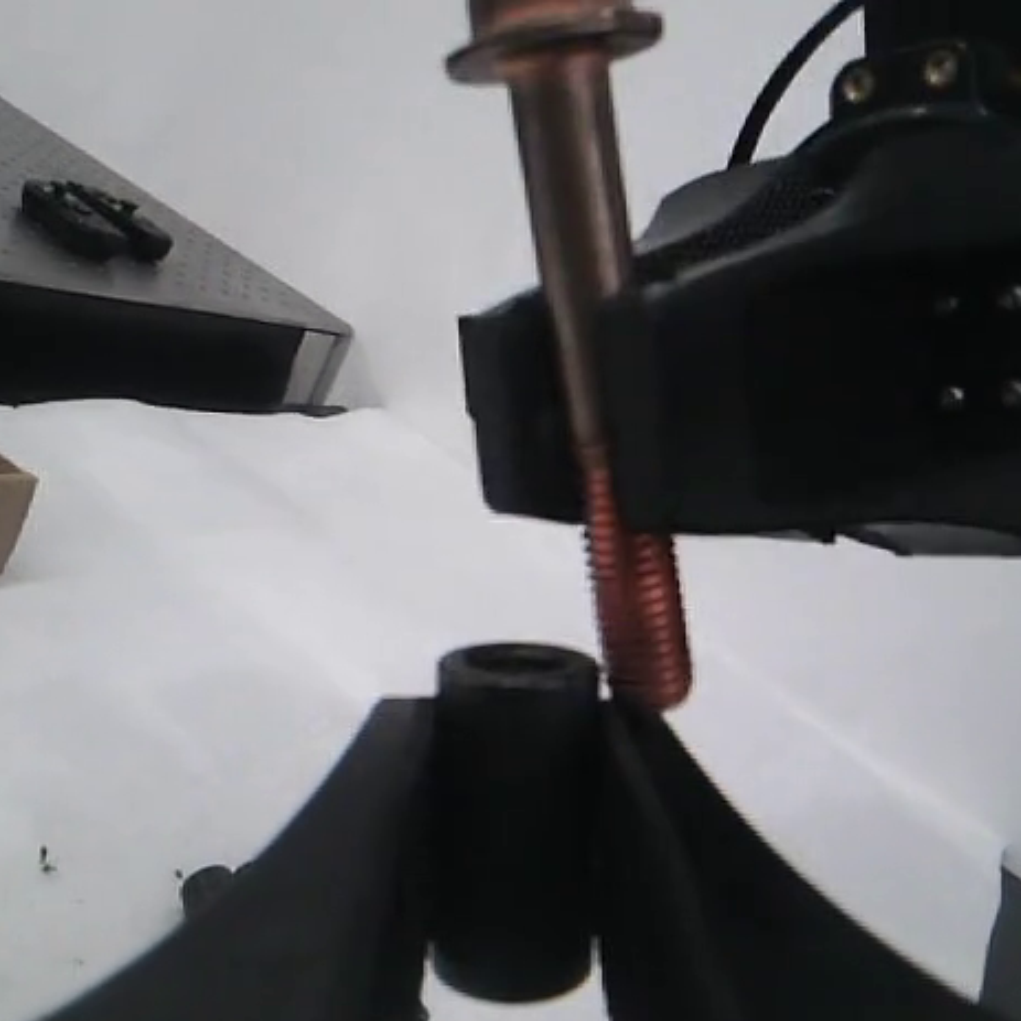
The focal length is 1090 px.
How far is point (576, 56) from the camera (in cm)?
9.9
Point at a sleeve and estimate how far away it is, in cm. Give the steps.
Pixel: (512, 817)
Endpoints: (516, 645), (516, 1002)
Size in the image = 1002 − 645 = 357 px
True size ≈ 3.4 cm
Distance = focal length × true size / size in the image = 1090 × 3.4 / 357 = 10.4 cm
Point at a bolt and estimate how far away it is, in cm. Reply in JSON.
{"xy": [567, 331], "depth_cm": 10.7}
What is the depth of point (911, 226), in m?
0.12
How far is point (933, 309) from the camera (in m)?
0.13
